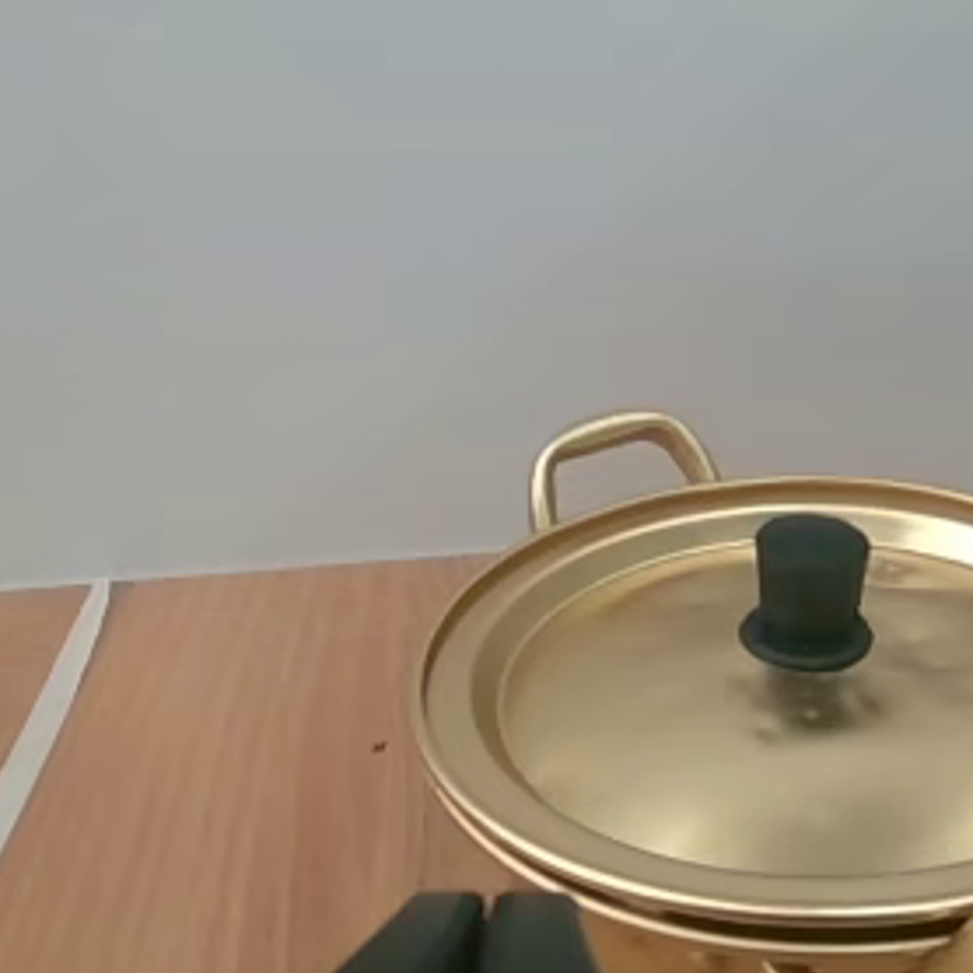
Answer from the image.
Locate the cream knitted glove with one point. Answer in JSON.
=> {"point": null}
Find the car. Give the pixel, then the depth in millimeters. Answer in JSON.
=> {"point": null, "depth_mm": null}
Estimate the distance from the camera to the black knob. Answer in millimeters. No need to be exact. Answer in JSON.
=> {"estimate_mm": 273}
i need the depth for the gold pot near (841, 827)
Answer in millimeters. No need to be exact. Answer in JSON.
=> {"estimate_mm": 242}
